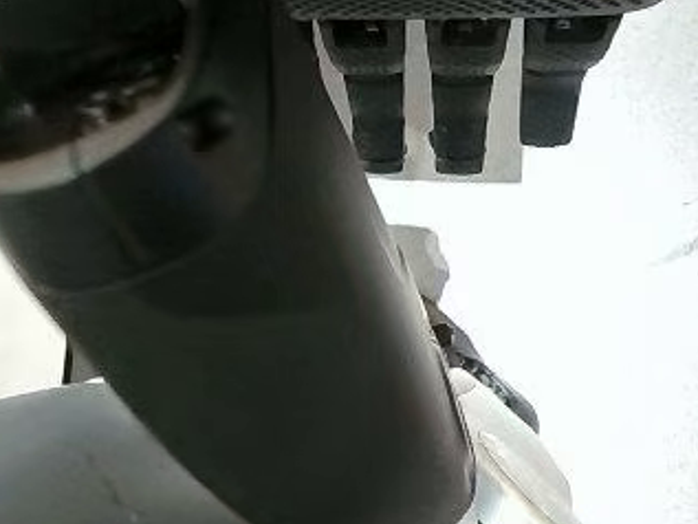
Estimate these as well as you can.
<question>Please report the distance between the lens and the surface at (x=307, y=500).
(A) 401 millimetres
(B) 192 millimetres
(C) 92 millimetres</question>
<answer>C</answer>
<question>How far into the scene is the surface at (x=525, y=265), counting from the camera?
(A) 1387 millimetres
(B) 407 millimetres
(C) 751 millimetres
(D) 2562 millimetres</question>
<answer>C</answer>
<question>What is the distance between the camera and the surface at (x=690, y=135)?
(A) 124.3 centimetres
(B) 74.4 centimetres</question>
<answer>B</answer>
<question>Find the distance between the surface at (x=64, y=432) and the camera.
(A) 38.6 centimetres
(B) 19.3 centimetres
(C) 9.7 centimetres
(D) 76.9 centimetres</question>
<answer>C</answer>
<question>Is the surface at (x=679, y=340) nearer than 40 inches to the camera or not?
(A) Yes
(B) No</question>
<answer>A</answer>
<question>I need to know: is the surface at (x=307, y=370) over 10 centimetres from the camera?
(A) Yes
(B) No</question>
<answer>B</answer>
